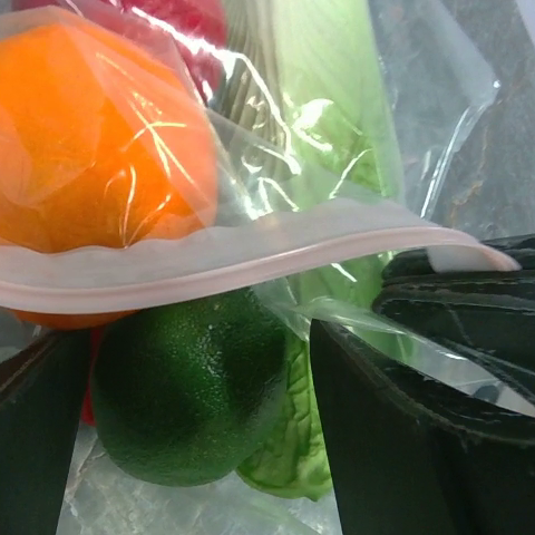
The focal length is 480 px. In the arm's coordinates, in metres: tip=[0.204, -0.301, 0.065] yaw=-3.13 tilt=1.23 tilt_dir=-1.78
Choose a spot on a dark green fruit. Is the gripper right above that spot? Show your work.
Dark green fruit: at (187, 385)
Spot straight below the gripper: (198, 329)
Offset right in the image ~ -0.011 m
Offset up in the image ~ -0.018 m
Image right, in the arm's axes = (cos(yaw), sin(yaw)) = (cos(-3.13), sin(-3.13)) = (-1.000, -0.012)
Image up, in the arm's axes = (-sin(yaw), cos(yaw)) = (0.012, -1.000)
Move = offset right * image right + offset up * image up = -0.011 * (-1.000, -0.012) + (-0.018) * (0.012, -1.000) = (0.011, 0.018) m
New position = tip + move = (0.204, -0.301) + (0.011, 0.018) = (0.215, -0.283) m
Distance to move = sqrt(0.011**2 + 0.018**2) = 0.021 m
Lined up (within 0.02 m)? 0.021 >= 0.02, so no
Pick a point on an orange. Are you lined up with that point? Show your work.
Orange: at (70, 135)
Spot straight below the gripper: (198, 329)
Offset right in the image ~ -0.053 m
Offset up in the image ~ 0.032 m
Image right, in the arm's axes = (cos(yaw), sin(yaw)) = (cos(-3.13), sin(-3.13)) = (-1.000, -0.012)
Image up, in the arm's axes = (-sin(yaw), cos(yaw)) = (0.012, -1.000)
Move = offset right * image right + offset up * image up = -0.053 * (-1.000, -0.012) + 0.032 * (0.012, -1.000) = (0.053, -0.031) m
New position = tip + move = (0.204, -0.301) + (0.053, -0.031) = (0.257, -0.332) m
Distance to move = sqrt(0.053**2 + (-0.031)**2) = 0.061 m
Lined up (within 0.02 m)? 0.061 >= 0.02, so no
